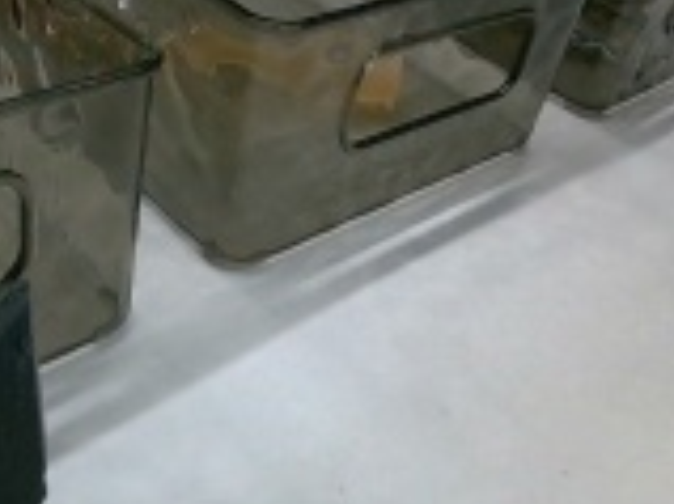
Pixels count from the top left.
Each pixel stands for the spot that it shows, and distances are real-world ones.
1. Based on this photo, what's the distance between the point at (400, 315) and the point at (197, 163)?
0.071 m
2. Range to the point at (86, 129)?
0.183 m
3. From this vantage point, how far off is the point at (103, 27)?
0.201 m
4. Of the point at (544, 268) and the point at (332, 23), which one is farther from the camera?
the point at (544, 268)
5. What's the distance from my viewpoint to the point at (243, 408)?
0.222 m
